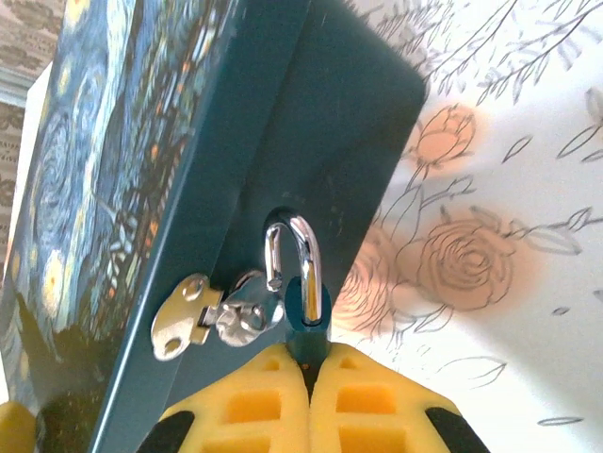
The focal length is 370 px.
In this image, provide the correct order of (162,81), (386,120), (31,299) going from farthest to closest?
(31,299) → (386,120) → (162,81)

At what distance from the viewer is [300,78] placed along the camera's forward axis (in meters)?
0.083

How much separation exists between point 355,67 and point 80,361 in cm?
10.5

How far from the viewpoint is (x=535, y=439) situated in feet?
0.296

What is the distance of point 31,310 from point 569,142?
0.595 feet

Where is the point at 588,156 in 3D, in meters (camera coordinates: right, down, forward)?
(0.070, -0.017, 0.090)

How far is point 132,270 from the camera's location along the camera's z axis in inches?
3.17

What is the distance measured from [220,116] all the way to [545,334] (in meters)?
0.093

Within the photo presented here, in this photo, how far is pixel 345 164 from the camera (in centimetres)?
10.5

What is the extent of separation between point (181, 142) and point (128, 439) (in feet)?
0.237

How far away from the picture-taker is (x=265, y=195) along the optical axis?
0.088 metres

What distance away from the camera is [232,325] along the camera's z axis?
9.0 centimetres

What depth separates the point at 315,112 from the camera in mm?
90

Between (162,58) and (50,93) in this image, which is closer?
(162,58)

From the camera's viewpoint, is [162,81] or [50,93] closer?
[162,81]

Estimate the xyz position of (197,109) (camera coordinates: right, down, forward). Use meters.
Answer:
(-0.020, -0.022, 0.069)

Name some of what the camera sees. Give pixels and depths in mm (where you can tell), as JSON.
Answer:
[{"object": "shiny silver shackle", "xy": [301, 247], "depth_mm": 80}, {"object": "silver ring", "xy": [247, 316]}, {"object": "silver hasp", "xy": [188, 321], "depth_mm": 82}, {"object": "padlock", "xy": [308, 307], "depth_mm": 80}]

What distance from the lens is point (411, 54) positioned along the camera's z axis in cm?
12.6
